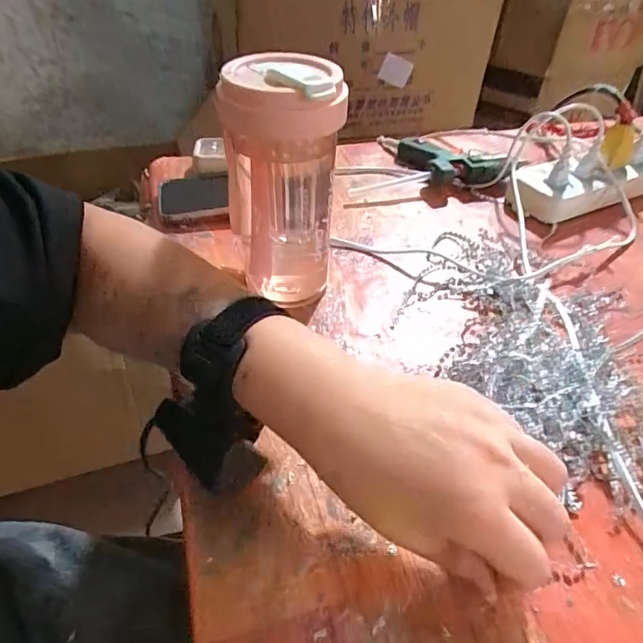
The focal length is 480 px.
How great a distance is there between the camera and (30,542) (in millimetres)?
379

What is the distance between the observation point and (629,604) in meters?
0.245

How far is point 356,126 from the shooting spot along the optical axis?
5.940 feet

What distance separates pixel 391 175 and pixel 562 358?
34.2 cm

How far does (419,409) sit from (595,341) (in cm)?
22.1

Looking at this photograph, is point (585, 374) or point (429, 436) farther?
point (585, 374)

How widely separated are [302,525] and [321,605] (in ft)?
0.141

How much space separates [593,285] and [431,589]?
1.053ft

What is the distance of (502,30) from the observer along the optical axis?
1635mm

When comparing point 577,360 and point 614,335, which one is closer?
point 577,360

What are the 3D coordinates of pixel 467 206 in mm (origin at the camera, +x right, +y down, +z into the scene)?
(166, -131, 550)

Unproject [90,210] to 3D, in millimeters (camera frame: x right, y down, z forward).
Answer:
(-156, -75, 326)

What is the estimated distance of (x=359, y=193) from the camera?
567 millimetres

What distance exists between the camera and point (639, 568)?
259mm

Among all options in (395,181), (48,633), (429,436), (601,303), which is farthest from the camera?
(395,181)

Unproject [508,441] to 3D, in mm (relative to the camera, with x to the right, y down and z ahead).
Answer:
(86, 55, 222)

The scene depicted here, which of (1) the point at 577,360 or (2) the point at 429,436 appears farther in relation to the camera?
(1) the point at 577,360

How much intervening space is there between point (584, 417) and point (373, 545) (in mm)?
161

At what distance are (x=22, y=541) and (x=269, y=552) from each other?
0.798 ft

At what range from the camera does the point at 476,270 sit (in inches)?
17.68

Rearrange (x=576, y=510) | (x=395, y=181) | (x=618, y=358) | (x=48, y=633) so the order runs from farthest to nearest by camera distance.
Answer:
(x=395, y=181)
(x=618, y=358)
(x=48, y=633)
(x=576, y=510)

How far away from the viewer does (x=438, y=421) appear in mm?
220

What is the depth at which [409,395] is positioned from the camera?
231 millimetres
